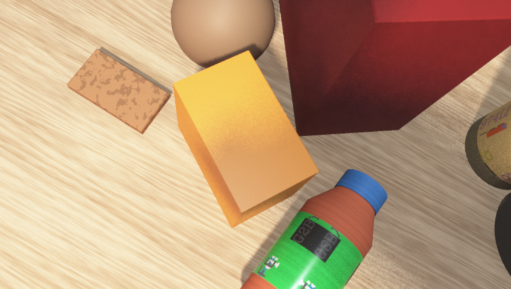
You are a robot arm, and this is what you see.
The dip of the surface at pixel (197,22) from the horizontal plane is 49 degrees.
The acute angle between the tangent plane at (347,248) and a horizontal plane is 21 degrees.
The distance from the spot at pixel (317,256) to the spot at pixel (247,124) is 8 cm.
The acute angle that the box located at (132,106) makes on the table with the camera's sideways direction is 31 degrees.
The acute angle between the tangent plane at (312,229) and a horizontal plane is 34 degrees.
